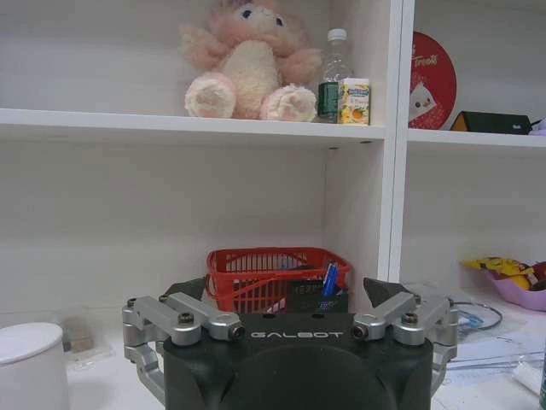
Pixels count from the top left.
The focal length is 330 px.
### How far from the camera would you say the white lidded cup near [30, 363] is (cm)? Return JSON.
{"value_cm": 32.6}

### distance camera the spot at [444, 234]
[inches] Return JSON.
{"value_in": 31.7}

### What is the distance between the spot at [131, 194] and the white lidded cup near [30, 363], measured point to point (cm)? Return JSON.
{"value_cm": 37.6}

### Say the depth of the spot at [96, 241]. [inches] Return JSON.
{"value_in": 25.6}

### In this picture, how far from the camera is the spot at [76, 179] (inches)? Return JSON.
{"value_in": 24.9}

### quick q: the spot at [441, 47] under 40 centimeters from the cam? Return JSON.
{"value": false}

